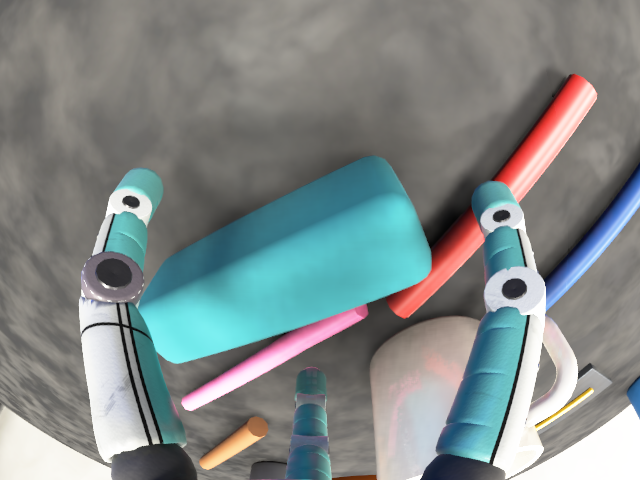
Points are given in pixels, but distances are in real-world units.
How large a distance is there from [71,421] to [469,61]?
2.041ft

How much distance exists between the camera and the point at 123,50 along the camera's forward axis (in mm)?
96

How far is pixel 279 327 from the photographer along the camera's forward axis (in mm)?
104

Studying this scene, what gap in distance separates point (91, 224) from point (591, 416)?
0.67 meters

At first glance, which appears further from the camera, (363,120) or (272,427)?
(272,427)

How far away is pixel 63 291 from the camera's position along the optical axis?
0.556 feet

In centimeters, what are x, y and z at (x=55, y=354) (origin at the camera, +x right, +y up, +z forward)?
(-26.0, -11.2, 21.9)

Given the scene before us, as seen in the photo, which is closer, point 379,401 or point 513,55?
point 513,55

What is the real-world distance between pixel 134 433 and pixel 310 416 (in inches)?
3.82

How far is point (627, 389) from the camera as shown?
287 millimetres

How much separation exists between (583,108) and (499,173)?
50 millimetres

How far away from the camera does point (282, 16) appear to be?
93mm

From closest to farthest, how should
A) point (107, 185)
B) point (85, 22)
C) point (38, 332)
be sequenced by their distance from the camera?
point (85, 22) < point (107, 185) < point (38, 332)

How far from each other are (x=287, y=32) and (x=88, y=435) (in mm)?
612

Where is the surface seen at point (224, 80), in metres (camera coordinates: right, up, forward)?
(-0.036, 0.061, 0.106)

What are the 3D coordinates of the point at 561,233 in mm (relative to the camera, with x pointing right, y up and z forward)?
(135, 4, 140)

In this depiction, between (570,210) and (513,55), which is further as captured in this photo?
(570,210)

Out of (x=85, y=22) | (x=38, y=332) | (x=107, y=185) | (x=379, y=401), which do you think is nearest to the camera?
(x=85, y=22)

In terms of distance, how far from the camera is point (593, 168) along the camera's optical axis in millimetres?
119

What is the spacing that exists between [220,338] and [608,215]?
0.669 ft

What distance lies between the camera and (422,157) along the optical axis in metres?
0.12

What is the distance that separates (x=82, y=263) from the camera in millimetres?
155

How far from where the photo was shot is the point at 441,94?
108 mm
